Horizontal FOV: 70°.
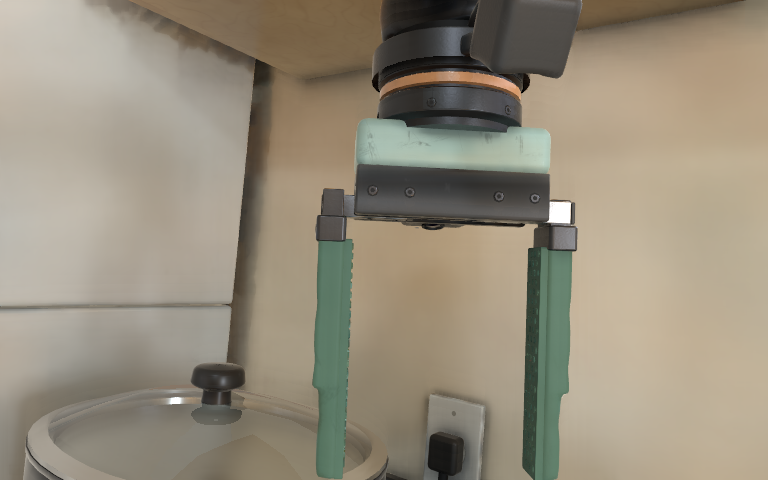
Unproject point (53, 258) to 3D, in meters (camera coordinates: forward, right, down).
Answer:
(0.612, -0.367, 0.021)

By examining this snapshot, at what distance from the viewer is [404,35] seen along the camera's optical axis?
0.220 metres

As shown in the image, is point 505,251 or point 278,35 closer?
point 505,251

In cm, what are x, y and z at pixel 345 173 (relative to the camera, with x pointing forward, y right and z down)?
(76.5, -5.3, -9.2)

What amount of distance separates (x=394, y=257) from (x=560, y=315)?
1.546 ft

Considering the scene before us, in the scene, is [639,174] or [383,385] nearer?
[639,174]

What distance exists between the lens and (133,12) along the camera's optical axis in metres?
0.675

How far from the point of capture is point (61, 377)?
2.048 ft

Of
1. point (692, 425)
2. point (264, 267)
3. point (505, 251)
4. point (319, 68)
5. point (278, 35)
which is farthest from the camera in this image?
point (264, 267)

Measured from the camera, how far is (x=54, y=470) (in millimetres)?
347

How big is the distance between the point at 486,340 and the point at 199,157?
1.493 feet

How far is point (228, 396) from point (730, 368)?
1.417 ft

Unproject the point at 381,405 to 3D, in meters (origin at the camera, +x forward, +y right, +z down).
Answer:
(0.697, -0.003, 0.209)

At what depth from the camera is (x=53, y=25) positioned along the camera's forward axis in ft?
1.977

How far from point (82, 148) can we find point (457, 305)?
469 millimetres

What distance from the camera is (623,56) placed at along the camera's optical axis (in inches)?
22.09

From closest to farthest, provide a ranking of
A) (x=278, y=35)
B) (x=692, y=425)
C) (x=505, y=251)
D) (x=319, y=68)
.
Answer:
(x=692, y=425) → (x=505, y=251) → (x=278, y=35) → (x=319, y=68)

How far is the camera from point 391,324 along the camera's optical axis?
2.291 ft

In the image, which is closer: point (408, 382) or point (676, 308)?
point (676, 308)

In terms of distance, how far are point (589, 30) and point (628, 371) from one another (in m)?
0.353

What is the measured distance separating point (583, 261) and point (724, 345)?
0.470 feet

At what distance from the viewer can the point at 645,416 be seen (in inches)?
20.51

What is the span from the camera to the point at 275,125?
85.7 cm
